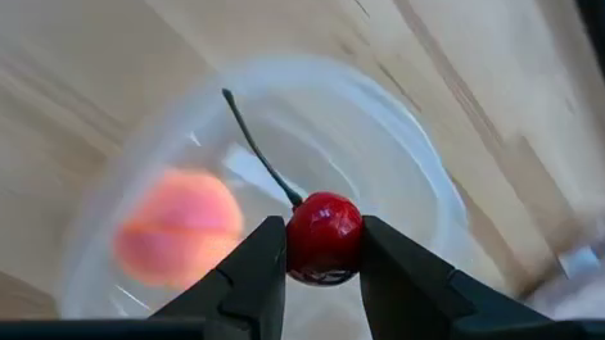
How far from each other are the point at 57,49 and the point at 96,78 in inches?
0.73

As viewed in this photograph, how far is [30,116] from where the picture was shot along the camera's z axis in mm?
172

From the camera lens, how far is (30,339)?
0.034 m

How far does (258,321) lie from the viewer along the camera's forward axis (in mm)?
60

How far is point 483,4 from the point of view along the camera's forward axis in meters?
0.238

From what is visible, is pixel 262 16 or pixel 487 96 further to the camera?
pixel 487 96

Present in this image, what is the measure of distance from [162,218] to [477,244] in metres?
0.227

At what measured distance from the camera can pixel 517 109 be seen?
27.8cm

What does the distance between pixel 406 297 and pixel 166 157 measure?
6.09 inches

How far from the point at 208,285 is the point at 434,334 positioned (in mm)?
36

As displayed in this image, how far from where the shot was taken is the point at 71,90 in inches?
6.88

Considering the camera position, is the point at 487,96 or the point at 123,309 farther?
the point at 487,96

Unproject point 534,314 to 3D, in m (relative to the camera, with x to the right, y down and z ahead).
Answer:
(0.034, 0.021, 0.062)

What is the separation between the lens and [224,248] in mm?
230

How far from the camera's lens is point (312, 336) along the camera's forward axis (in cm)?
28.2

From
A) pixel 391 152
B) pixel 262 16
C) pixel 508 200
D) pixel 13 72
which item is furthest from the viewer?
pixel 508 200

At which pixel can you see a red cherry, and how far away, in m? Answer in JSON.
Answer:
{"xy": [324, 239], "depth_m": 0.098}

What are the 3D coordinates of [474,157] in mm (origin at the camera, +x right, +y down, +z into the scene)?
(114, -9, 279)
